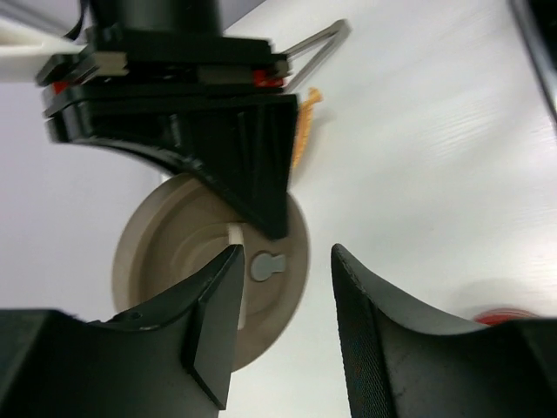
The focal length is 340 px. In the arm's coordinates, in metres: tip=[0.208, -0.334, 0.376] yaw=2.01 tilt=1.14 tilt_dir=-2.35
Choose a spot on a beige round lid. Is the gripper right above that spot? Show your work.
Beige round lid: pixel (177, 231)
Spot straight below the gripper: (457, 259)
Offset right in the image ~ -0.049 m
Offset up in the image ~ 0.011 m
Image right, in the arm's axes = (cos(yaw), sin(yaw)) = (cos(2.01), sin(2.01)) = (-0.425, 0.905)
Image up, in the arm's axes = (-sin(yaw), cos(yaw)) = (-0.905, -0.425)
Move = offset right * image right + offset up * image up = -0.049 * (-0.425, 0.905) + 0.011 * (-0.905, -0.425) = (0.011, -0.049) m
Goal = tip + move = (0.208, -0.334) + (0.011, -0.049) = (0.219, -0.383) m
Length of the move = sqrt(0.011**2 + (-0.049)**2) = 0.050 m
Lined up (within 0.02 m)? 0.050 >= 0.02, so no
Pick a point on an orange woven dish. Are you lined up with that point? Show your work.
Orange woven dish: pixel (306, 109)
Spot straight below the gripper: (457, 259)
Offset right in the image ~ -0.185 m
Offset up in the image ~ 0.230 m
Image right, in the arm's axes = (cos(yaw), sin(yaw)) = (cos(2.01), sin(2.01)) = (-0.425, 0.905)
Image up, in the arm's axes = (-sin(yaw), cos(yaw)) = (-0.905, -0.425)
Move = offset right * image right + offset up * image up = -0.185 * (-0.425, 0.905) + 0.230 * (-0.905, -0.425) = (-0.130, -0.265) m
Goal = tip + move = (0.208, -0.334) + (-0.130, -0.265) = (0.078, -0.599) m
Length of the move = sqrt((-0.130)**2 + (-0.265)**2) = 0.295 m
Lined up (within 0.02 m)? 0.295 >= 0.02, so no
